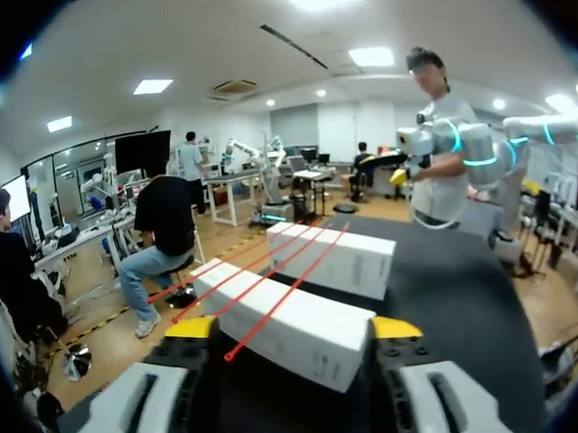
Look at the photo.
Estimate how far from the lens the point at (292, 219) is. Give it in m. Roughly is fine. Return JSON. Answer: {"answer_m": 2.95}
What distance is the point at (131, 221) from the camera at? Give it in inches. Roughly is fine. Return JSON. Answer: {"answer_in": 50}
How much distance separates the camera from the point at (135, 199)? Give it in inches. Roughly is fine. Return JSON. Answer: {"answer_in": 61}
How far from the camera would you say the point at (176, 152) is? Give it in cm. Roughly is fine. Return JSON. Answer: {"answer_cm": 392}
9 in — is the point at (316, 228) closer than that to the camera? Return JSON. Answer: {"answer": false}
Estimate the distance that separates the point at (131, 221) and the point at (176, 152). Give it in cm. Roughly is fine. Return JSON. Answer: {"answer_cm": 329}
